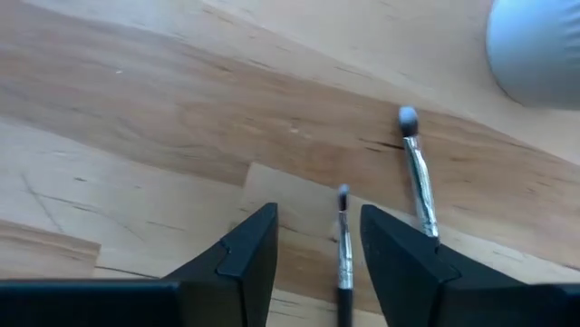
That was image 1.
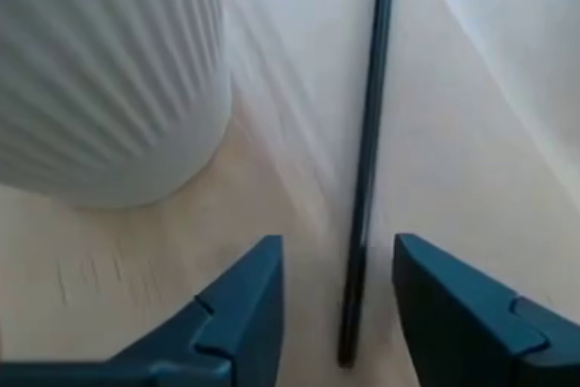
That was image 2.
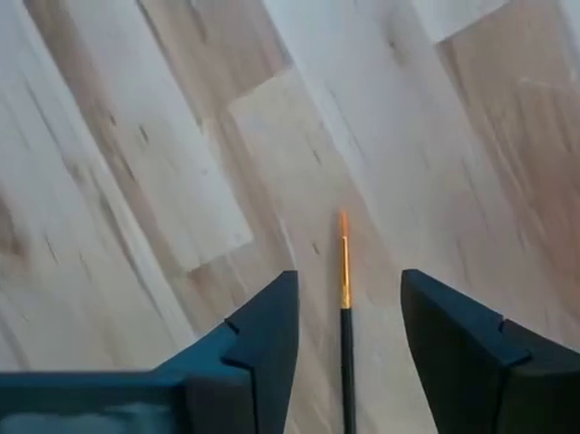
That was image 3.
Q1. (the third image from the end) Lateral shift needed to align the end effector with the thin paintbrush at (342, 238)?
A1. 10 mm right

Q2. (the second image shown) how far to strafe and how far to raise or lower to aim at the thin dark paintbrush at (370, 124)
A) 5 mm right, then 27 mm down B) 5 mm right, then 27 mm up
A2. B

